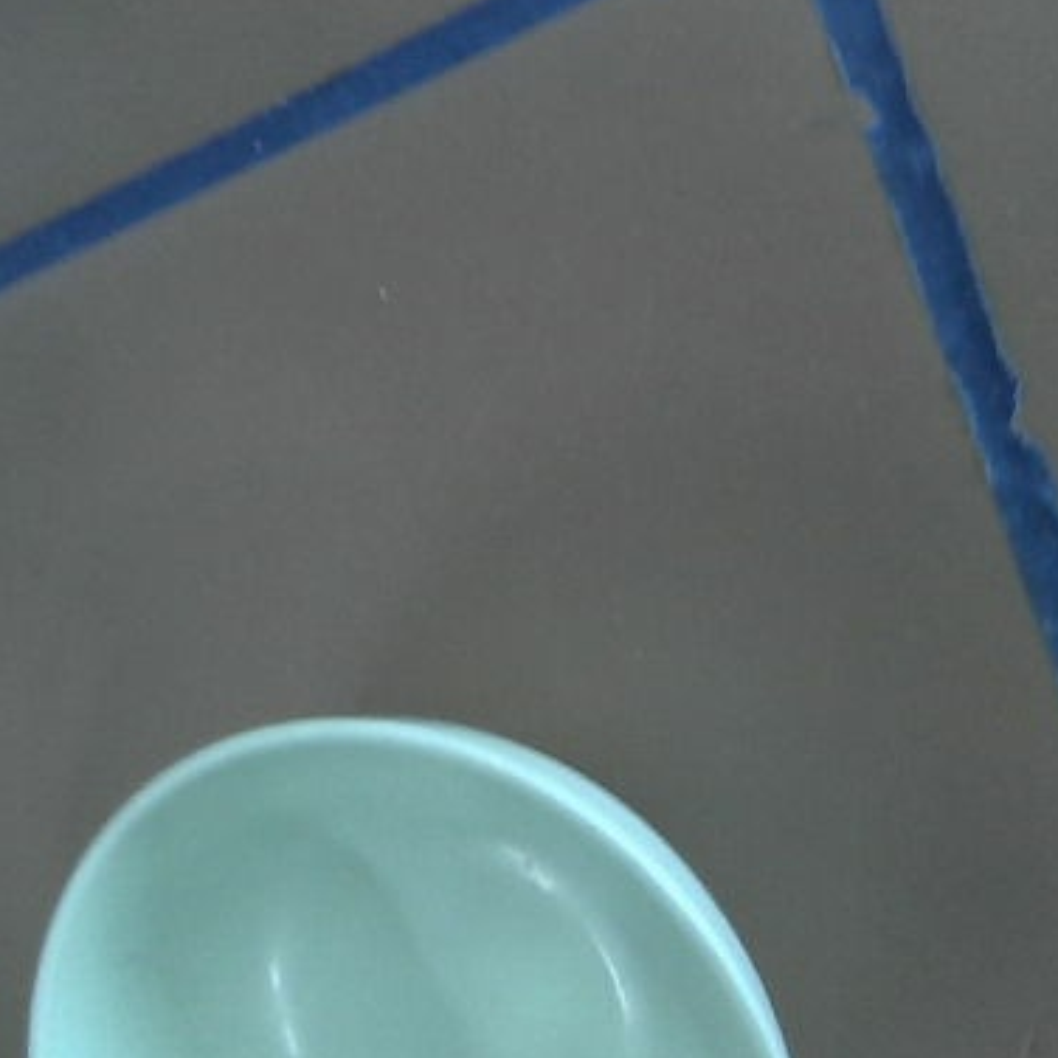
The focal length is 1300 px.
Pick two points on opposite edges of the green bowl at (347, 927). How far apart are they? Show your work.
True span ≈ 11.7 cm
Edge pixels: (52, 928), (730, 928)
Span in the image = 730 - 52 = 678 px
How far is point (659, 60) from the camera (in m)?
0.238
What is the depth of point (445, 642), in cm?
25.8
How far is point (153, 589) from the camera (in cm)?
28.4
